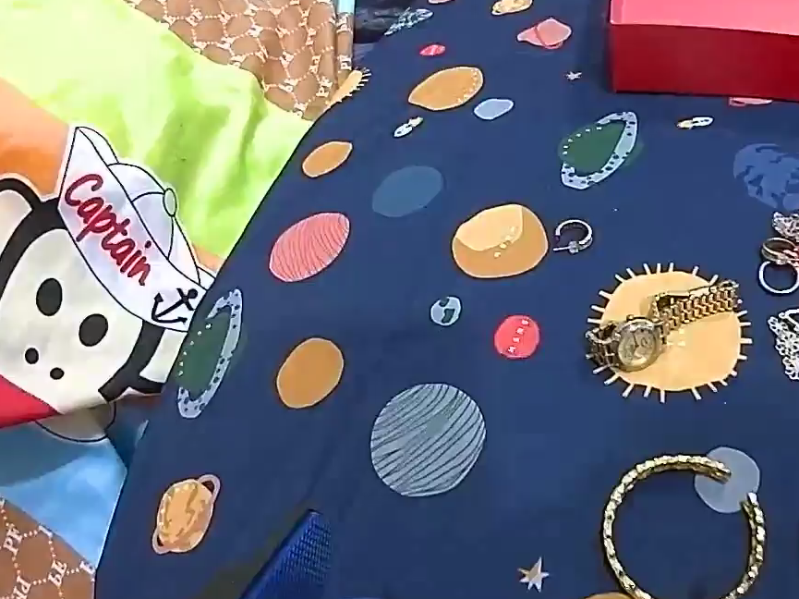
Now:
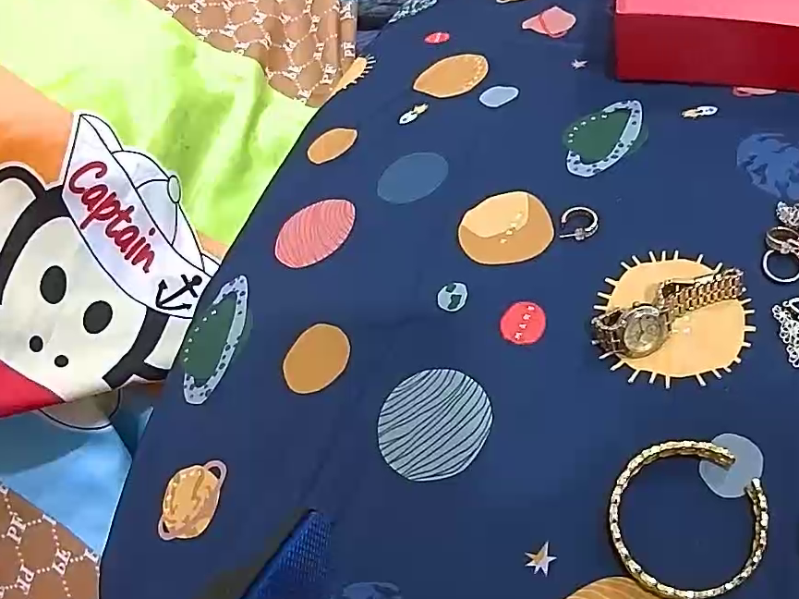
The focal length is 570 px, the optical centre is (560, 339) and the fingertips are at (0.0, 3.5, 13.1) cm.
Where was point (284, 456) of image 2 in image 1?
[278, 469]
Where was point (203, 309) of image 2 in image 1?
[198, 322]
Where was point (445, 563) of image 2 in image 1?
[439, 579]
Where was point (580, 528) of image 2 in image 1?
[574, 544]
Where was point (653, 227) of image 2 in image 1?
[648, 240]
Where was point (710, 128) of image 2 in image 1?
[706, 138]
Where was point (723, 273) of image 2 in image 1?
[719, 285]
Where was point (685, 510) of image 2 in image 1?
[680, 526]
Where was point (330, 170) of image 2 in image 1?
[325, 183]
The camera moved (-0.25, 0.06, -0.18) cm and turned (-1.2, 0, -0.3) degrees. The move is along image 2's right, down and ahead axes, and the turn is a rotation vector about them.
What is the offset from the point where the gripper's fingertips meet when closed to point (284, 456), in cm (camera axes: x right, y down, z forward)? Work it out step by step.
Match in image 1: (278, 469)
Lens distortion: too large to triangulate
Estimated depth ~ 21.9 cm
Right of the camera ~ -11.7 cm
Down from the camera ~ 5.0 cm
From the fingertips = (right, down, depth) - fingertips = (-11.7, 5.0, 21.9) - (0.0, 3.5, 13.1) = (-11.7, 1.5, 8.8) cm
Would the fingertips close on that exact spot? no
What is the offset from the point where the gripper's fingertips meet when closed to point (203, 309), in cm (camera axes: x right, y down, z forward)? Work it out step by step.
Match in image 1: (198, 322)
Lens distortion: too large to triangulate
Estimated depth ~ 26.9 cm
Right of the camera ~ -19.6 cm
Down from the camera ~ -1.7 cm
From the fingertips = (right, down, depth) - fingertips = (-19.6, -1.7, 26.9) - (0.0, 3.5, 13.1) = (-19.6, -5.2, 13.8) cm
Would the fingertips close on that exact spot? no
